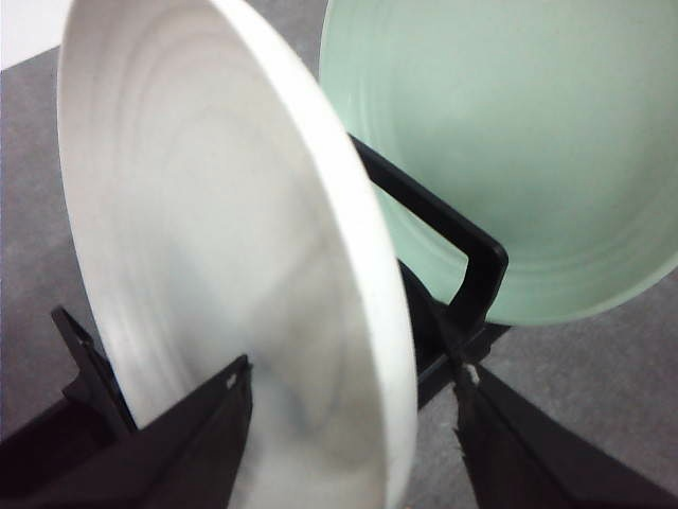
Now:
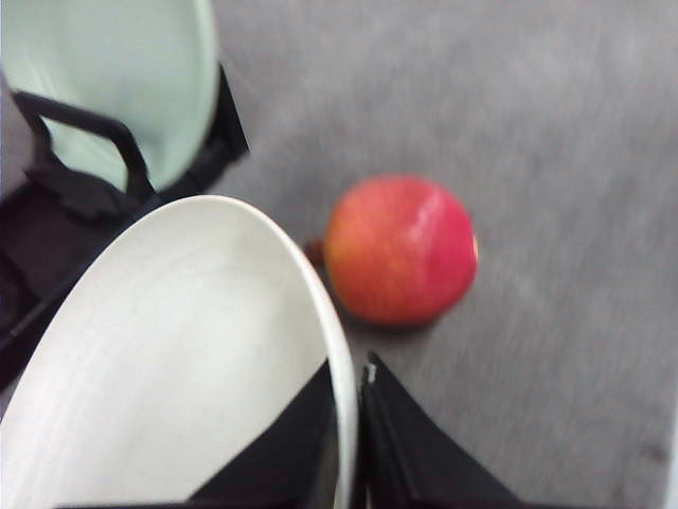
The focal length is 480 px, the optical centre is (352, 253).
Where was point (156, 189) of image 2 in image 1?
[491, 323]
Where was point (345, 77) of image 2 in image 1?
out of view
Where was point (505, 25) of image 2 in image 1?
out of view
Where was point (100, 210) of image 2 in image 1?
hidden
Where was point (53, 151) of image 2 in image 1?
hidden
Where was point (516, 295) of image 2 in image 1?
out of view
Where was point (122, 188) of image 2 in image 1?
[441, 300]
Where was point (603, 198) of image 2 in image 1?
out of view
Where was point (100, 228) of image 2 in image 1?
hidden
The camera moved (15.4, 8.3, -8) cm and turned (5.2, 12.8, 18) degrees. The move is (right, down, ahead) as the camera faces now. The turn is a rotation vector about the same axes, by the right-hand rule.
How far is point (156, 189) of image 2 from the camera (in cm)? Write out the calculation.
In image 1: (491, 323)
Lens distortion: small
With the camera's turn undone = (491, 323) rotated by (-5.2, -12.8, -18) degrees = (404, 335)
Shift in x = 404 − 156 = 248 px
Pixels from centre = 404 − 352 = 52 px
Depth = (focal length × move right − pixels from centre × move ahead) ÷ shift = (480 × 15.4 − 52 × (-8)) ÷ 248 = (7392 − (-416)) ÷ 248 = 7808 ÷ 248 = 31.5 cm
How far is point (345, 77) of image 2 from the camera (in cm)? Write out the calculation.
In image 1: out of view, so can't triangulate
Depth ≈ 43.0 cm
